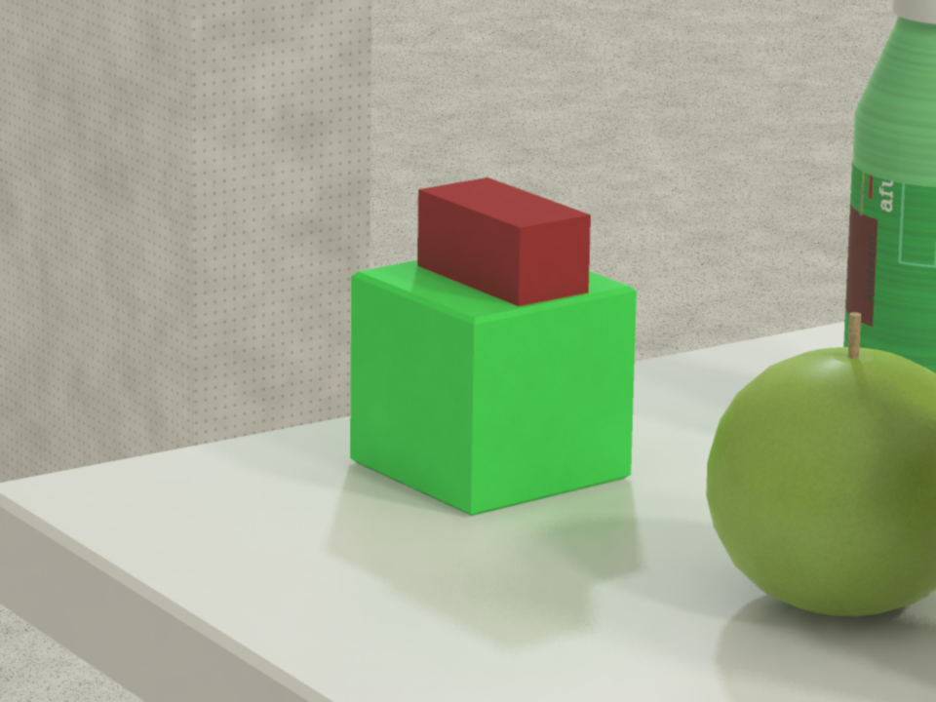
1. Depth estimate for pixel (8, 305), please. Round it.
351 cm.
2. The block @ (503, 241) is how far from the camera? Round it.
94 cm.
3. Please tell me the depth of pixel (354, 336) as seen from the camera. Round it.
97 cm.
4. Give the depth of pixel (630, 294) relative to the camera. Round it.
96 cm.
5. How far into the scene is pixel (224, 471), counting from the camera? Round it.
97 cm.
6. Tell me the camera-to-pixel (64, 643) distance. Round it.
93 cm.
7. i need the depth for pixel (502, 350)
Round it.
93 cm.
